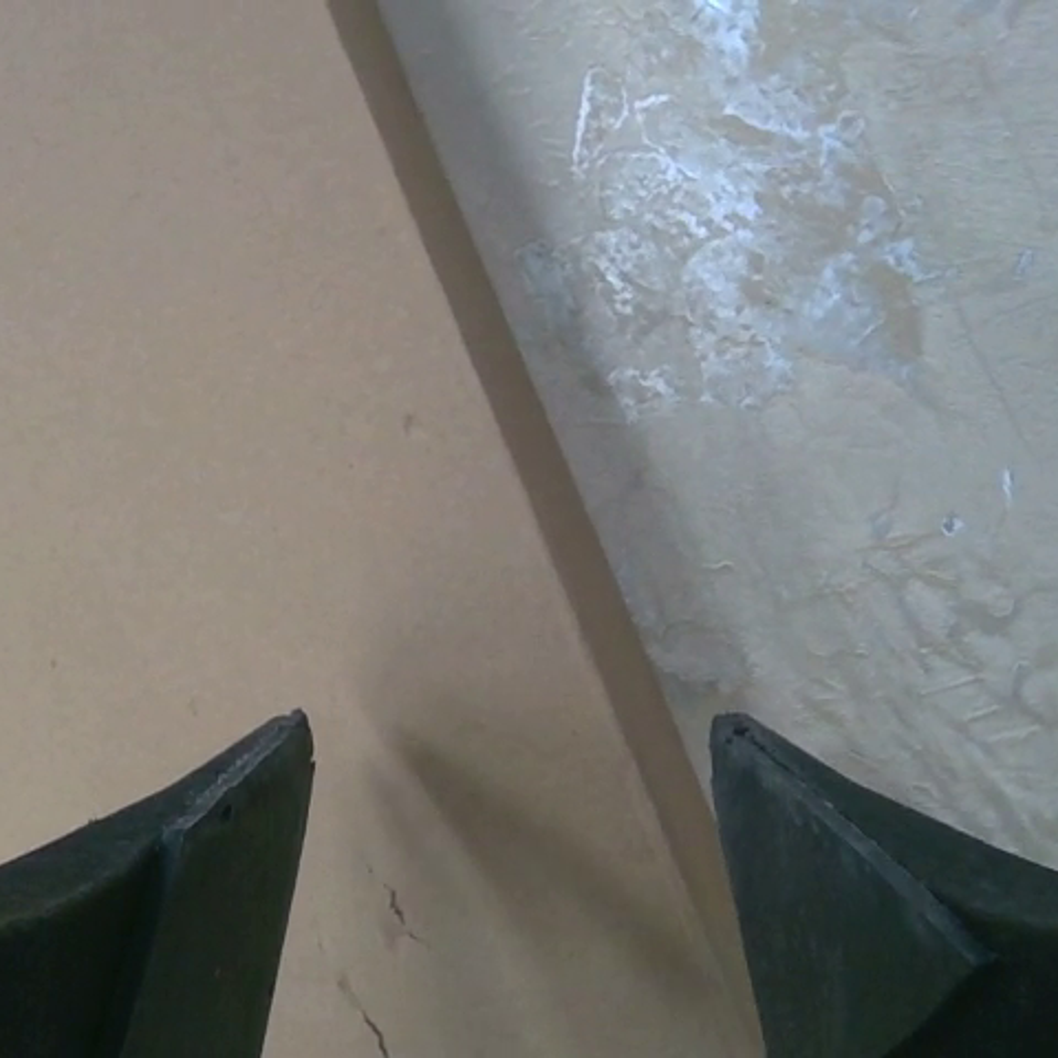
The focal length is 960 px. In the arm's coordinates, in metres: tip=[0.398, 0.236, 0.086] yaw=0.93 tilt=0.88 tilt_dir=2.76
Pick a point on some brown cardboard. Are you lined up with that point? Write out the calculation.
Brown cardboard: at (49, 364)
Spot straight below the gripper: (532, 702)
Error right in the image ≈ -0.101 m
Error up in the image ≈ 0.063 m
Image right, in the arm's axes = (cos(yaw), sin(yaw)) = (cos(0.93), sin(0.93)) = (0.598, 0.802)
Image up, in the arm's axes = (-sin(yaw), cos(yaw)) = (-0.802, 0.598)
Move = error right × image right + error up × image up = -0.101 × (0.598, 0.802) + 0.063 × (-0.802, 0.598) = (-0.111, -0.043) m
Goal = tip + move = (0.398, 0.236) + (-0.111, -0.043) = (0.287, 0.193) m
Distance to move = √((-0.111)² + (-0.043)²) = 0.119 m
Lined up (within 0.02 m)? 0.119 ≥ 0.02, so no
